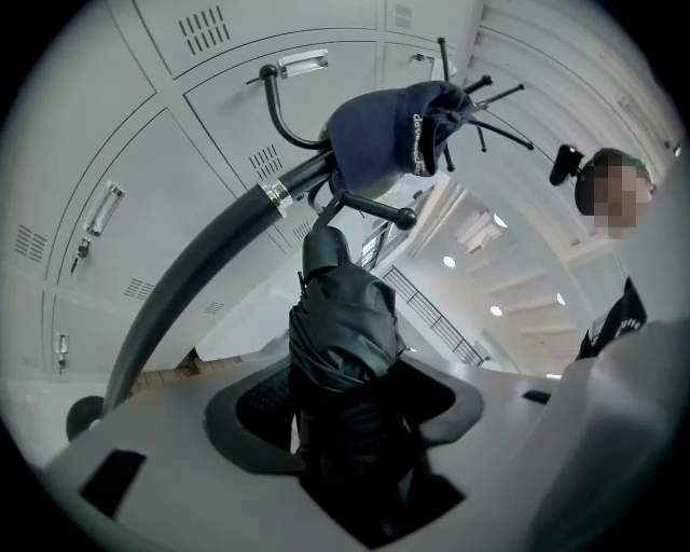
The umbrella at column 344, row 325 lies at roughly 3.7 inches from the camera.
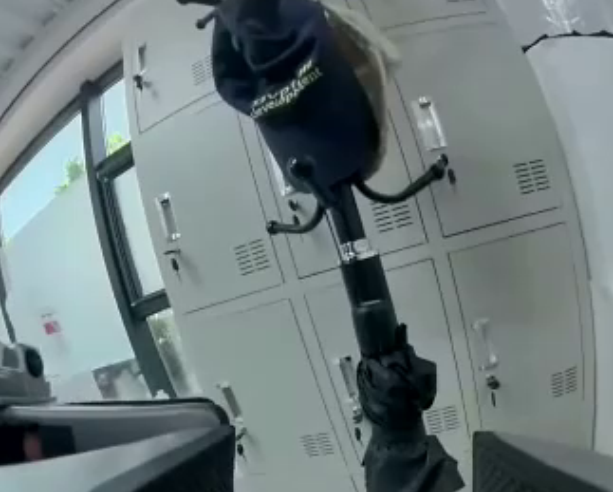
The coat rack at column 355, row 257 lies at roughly 12.2 inches from the camera.
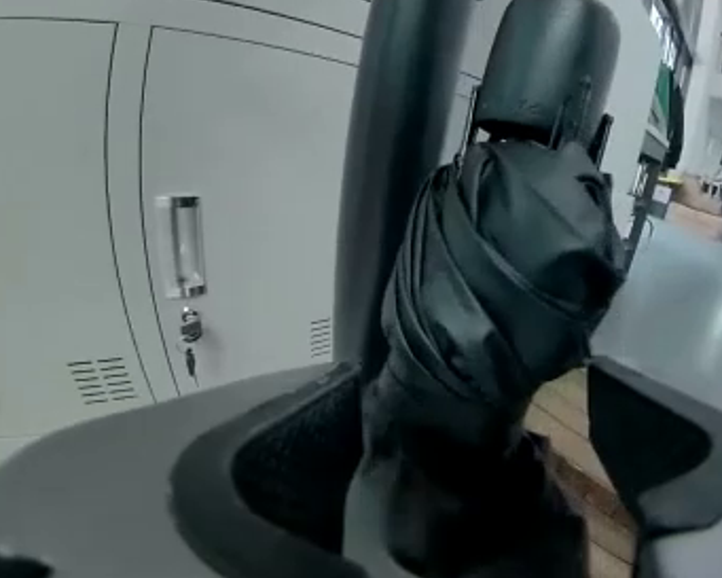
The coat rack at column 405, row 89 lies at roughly 4.6 inches from the camera.
